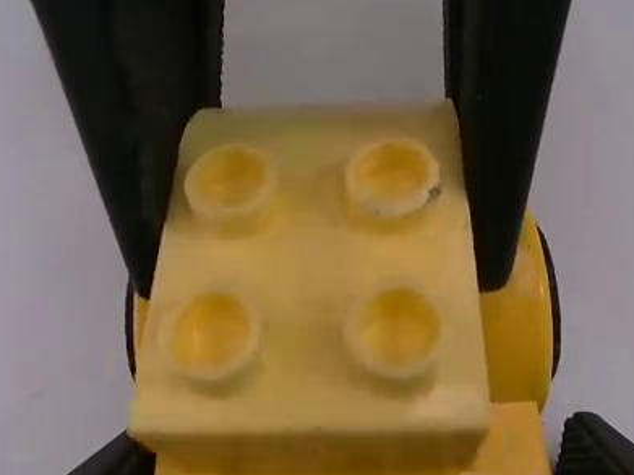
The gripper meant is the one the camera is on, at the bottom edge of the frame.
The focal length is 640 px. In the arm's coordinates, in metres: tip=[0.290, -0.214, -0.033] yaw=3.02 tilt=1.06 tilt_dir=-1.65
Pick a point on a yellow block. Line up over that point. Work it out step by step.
Yellow block: at (312, 341)
Spot straight below the gripper: (364, 454)
Error right in the image ~ -0.002 m
Error up in the image ~ 0.002 m
Image right, in the arm's axes = (cos(yaw), sin(yaw)) = (cos(3.02), sin(3.02)) = (-0.993, 0.121)
Image up, in the arm's axes = (-sin(yaw), cos(yaw)) = (-0.121, -0.993)
Move = error right * image right + error up * image up = -0.002 * (-0.993, 0.121) + 0.002 * (-0.121, -0.993) = (0.002, -0.002) m
Target = tip + move = (0.290, -0.214) + (0.002, -0.002) = (0.292, -0.216) m
Length of the move = sqrt(0.002**2 + (-0.002)**2) = 0.003 m
Lined up already (within 0.02 m)? 0.003 < 0.02, so yes
